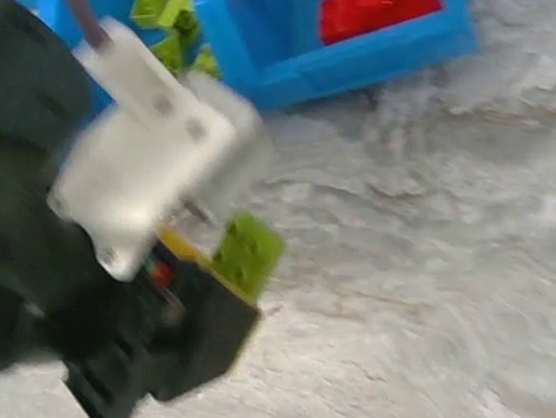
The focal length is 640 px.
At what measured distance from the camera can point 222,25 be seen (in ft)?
1.454

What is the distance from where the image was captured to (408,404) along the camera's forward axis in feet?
1.287

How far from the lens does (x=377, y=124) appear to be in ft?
1.565

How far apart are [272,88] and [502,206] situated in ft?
0.572

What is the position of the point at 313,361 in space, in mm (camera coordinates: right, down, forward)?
(24, 102, 428)

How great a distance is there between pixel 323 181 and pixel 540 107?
0.479ft

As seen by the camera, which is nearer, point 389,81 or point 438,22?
point 438,22

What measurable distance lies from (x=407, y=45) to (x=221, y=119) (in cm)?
23.7

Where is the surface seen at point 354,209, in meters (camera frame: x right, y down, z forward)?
(0.052, 0.001, 0.459)

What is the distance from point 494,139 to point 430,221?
66 mm

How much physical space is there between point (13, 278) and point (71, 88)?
2.81 inches

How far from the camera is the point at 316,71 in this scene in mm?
455

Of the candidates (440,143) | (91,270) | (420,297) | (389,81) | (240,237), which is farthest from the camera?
(389,81)

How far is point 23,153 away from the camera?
136 millimetres

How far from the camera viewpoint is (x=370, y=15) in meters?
0.479

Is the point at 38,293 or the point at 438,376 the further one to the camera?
the point at 438,376

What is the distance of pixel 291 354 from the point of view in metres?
0.437

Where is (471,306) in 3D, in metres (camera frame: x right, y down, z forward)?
(0.116, 0.060, 0.400)

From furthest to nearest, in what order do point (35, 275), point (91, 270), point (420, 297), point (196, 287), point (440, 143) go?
point (440, 143) > point (420, 297) > point (196, 287) > point (91, 270) > point (35, 275)

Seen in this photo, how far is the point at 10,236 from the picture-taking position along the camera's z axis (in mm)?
157

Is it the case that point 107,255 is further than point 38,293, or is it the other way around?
point 107,255

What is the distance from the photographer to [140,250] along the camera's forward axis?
22.9 cm

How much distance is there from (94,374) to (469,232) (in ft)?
0.878
